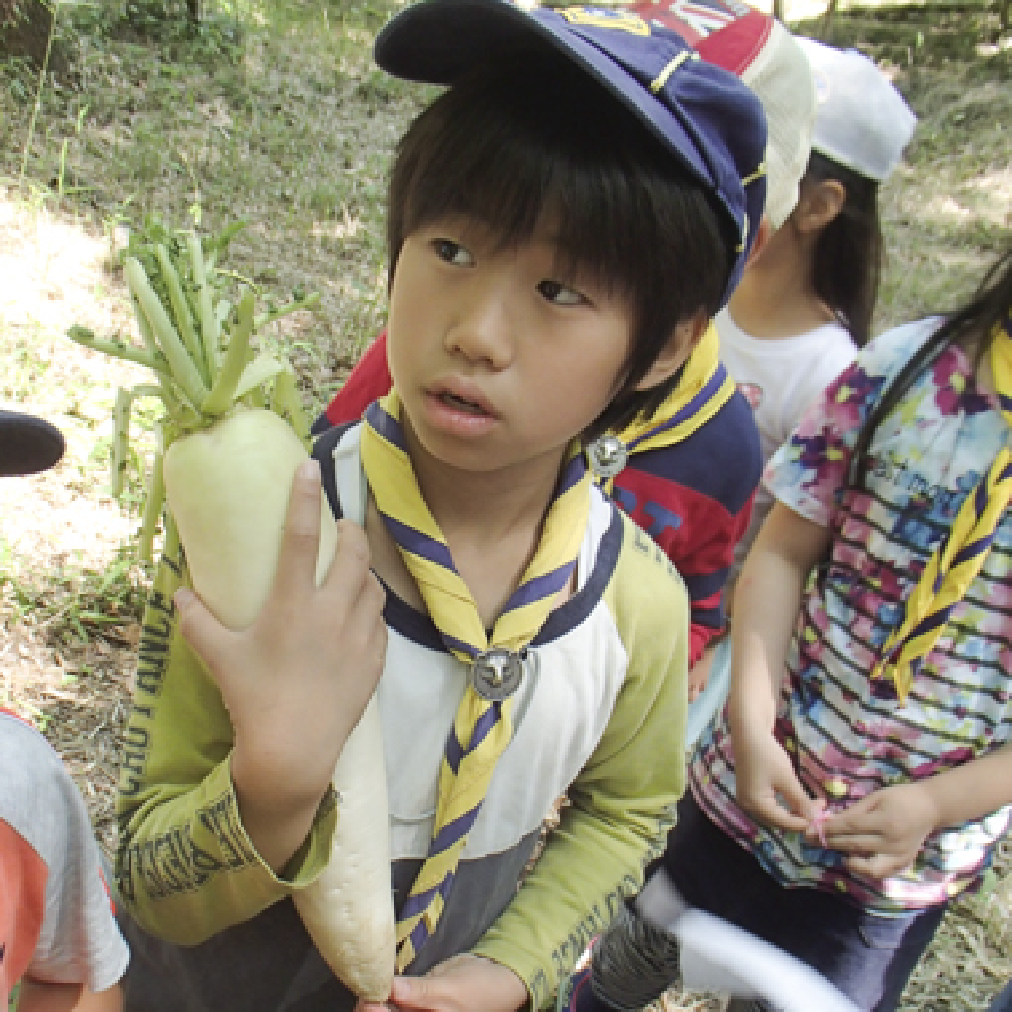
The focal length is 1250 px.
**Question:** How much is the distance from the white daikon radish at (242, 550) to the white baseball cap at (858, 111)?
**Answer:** That's roughly 0.865 m.

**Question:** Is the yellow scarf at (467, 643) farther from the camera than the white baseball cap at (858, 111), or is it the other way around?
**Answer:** That's the white baseball cap.

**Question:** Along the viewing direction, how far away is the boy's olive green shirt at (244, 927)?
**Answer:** I'd estimate 0.735 m.

